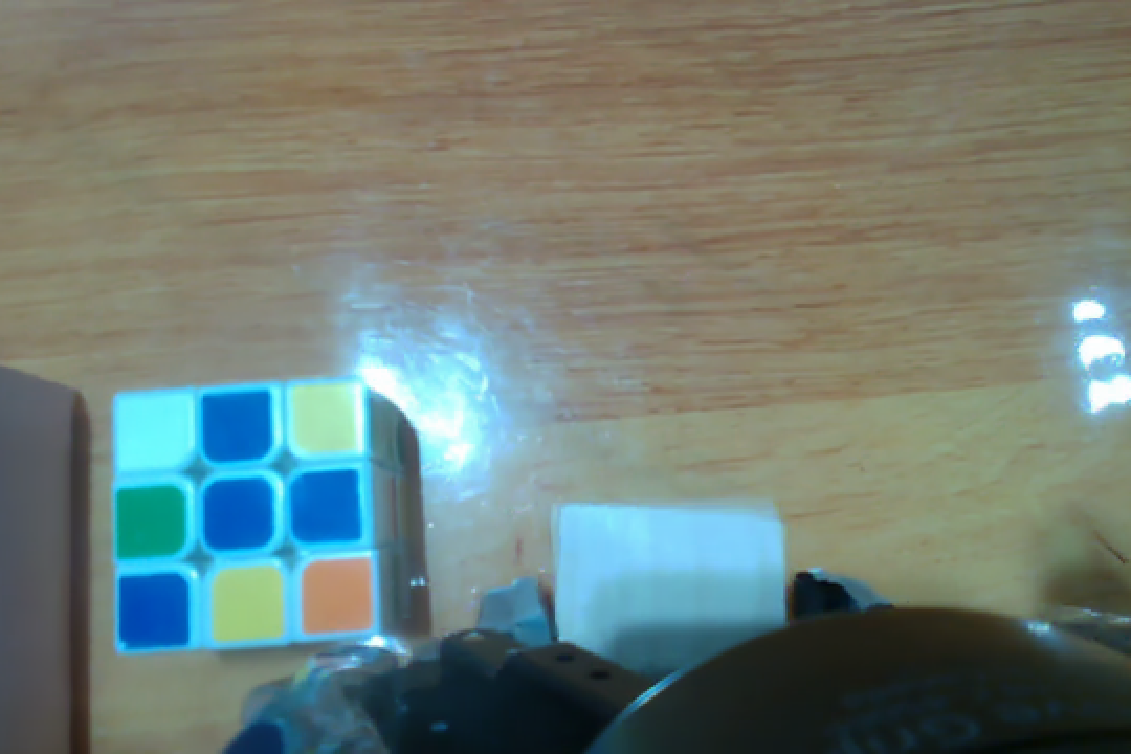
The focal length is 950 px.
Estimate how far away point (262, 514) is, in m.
0.200
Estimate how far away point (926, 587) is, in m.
0.249
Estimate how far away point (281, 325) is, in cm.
26.4
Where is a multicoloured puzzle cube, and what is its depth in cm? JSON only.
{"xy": [258, 495], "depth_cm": 20.1}
